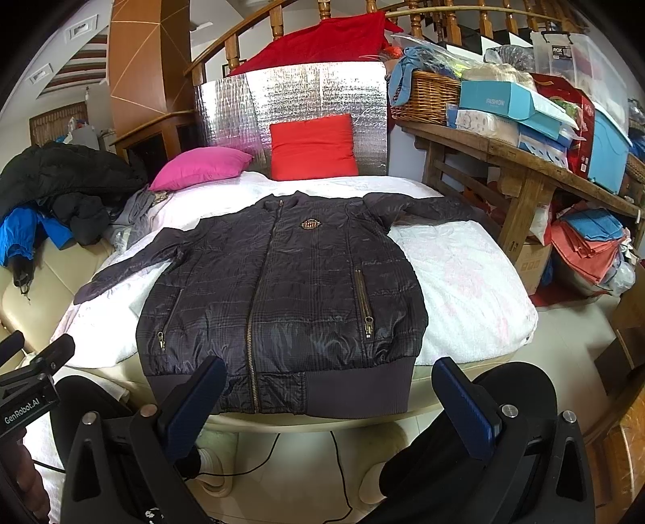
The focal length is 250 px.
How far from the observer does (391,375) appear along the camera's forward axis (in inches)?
12.25

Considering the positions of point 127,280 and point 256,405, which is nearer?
point 256,405

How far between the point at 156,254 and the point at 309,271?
1.277ft

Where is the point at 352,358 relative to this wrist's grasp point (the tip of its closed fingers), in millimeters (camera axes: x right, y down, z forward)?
(34, 64, 197)

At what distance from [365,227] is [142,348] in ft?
1.676

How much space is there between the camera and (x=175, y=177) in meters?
0.769

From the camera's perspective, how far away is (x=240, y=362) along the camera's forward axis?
13.00 inches

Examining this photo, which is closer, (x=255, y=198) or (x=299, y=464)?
(x=299, y=464)

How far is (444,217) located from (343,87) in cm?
90.7

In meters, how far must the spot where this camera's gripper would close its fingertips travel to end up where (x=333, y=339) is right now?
0.208

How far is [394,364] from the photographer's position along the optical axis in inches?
12.43

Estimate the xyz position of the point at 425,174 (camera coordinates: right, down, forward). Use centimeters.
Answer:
(56.4, -63.1, 124.3)

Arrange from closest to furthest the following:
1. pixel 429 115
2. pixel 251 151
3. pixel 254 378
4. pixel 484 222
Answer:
pixel 254 378, pixel 429 115, pixel 484 222, pixel 251 151

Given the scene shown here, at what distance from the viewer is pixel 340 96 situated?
98.3 centimetres

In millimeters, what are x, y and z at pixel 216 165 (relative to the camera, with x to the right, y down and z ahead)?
(-410, -443, 781)

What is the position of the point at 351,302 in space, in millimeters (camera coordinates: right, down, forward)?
(37, 28, 377)

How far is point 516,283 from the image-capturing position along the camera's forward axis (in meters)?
0.431

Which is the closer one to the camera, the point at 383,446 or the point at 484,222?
the point at 383,446

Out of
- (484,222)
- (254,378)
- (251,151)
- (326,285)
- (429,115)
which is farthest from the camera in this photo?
(251,151)

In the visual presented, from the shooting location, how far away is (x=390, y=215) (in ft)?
1.661

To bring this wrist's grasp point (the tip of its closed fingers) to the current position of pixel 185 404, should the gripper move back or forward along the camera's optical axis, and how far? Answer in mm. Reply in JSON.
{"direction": "back", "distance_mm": 60}

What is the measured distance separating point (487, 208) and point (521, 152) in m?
0.478

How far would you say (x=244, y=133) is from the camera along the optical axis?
1090 mm

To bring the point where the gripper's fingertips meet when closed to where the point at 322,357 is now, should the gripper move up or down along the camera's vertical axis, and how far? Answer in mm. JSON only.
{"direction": "down", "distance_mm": 63}

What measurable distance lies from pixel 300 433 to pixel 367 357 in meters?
0.434

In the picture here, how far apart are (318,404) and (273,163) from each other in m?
1.056

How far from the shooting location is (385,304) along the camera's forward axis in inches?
14.62
